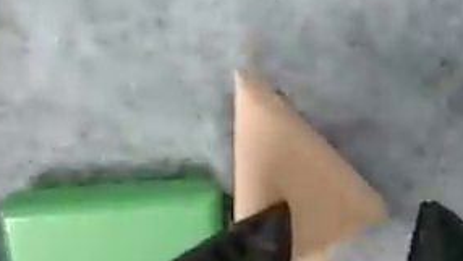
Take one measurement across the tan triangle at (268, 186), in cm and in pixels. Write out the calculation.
Real span: about 1.9 cm
Edge pixels: (237, 218), (319, 136)
Apparent span = sqrt((319 - 237)^2 + (218 - 136)^2) = 116 px
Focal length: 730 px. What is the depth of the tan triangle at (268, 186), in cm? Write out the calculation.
Depth = focal length * real span / apparent span = 730 * 1.9 / 116 = 12.0 cm
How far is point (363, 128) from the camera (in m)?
0.12
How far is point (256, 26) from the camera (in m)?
0.12
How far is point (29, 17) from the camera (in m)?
0.11
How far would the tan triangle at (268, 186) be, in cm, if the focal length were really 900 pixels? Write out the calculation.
Depth = focal length * real span / apparent span = 900 * 1.9 / 116 = 14.7 cm
